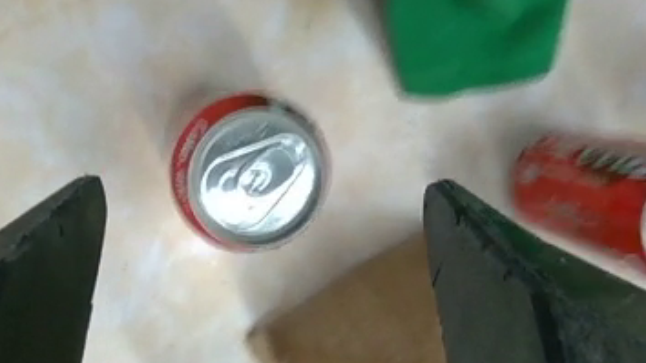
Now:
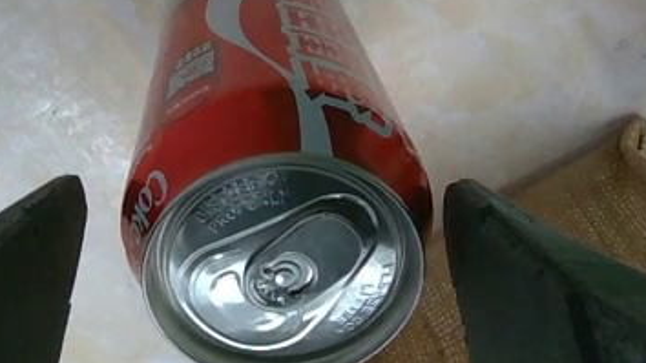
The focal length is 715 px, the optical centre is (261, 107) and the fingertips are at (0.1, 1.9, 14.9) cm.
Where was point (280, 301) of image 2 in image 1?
[253, 194]
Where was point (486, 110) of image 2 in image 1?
[360, 199]
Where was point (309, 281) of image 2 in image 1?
[269, 183]
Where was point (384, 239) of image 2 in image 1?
[307, 163]
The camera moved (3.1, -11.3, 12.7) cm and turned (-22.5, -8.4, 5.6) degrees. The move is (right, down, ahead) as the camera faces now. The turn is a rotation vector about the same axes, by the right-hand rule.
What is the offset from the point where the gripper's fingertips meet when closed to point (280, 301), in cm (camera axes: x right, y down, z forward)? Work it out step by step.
In image 1: (253, 194)
Lens distortion: small
With the camera's turn undone = (253, 194) rotated by (22.5, 8.4, -5.6) degrees = (356, -98)
Parallax in y = -98 − 301 = -399 px
Pixels from centre = -98 − 107 = -205 px
Depth = (focal length × move down − pixels from centre × move ahead) ÷ parallax = (715 × (-11.3) − (-205) × 12.7) ÷ (-399) = (-8079.5 − (-2603.5)) ÷ (-399) = -5476 ÷ (-399) = 13.7 cm
Right of the camera = (x − centre x) × depth ÷ focal length = (280 − 261) × 13.7 ÷ 715 = 0.4 cm
Down from the camera = (y − centre y) × depth ÷ focal length = (301 − 107) × 13.7 ÷ 715 = 3.7 cm
From the fingertips = (right, down, depth) − fingertips = (0.4, 3.7, 13.7) − (0.1, 1.9, 14.9) = (0.3, 1.8, -1.2) cm
Between the fingers? yes
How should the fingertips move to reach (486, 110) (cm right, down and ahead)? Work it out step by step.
In image 1: (360, 199)
Lens distortion: small
With the camera's turn undone = (360, 199) rotated by (22.5, 8.4, -5.6) degrees = (471, -105)
Parallax in y = -105 − 110 = -215 px
Pixels from centre = -105 − 107 = -212 px
Depth = (focal length × move down − pixels from centre × move ahead) ÷ parallax = (715 × (-11.3) − (-212) × 12.7) ÷ (-215) = (-8079.5 − (-2692.4)) ÷ (-215) = -5387.1 ÷ (-215) = 25.1 cm
Right of the camera = (x − centre x) × depth ÷ focal length = (486 − 261) × 25.1 ÷ 715 = 7.9 cm
Down from the camera = (y − centre y) × depth ÷ focal length = (110 − 107) × 25.1 ÷ 715 = 0.1 cm
From the fingertips = (right, down, depth) − fingertips = (7.9, 0.1, 25.1) − (0.1, 1.9, 14.9) = (7.8, -1.8, 10.2) cm
Between the fingers? no
